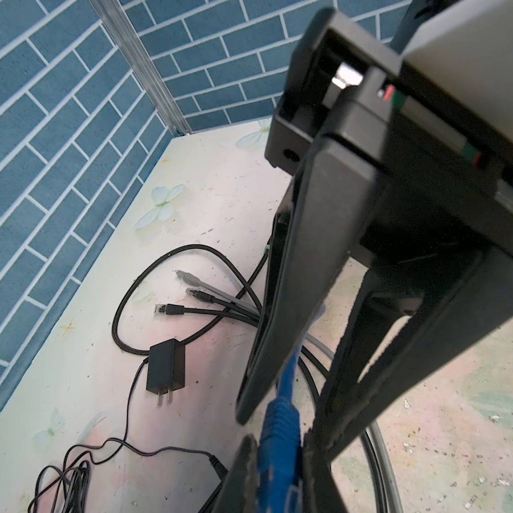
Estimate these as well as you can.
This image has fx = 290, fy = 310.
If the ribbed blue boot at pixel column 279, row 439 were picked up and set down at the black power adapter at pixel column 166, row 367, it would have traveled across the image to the left.
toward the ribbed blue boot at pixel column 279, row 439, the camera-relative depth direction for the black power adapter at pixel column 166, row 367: closer
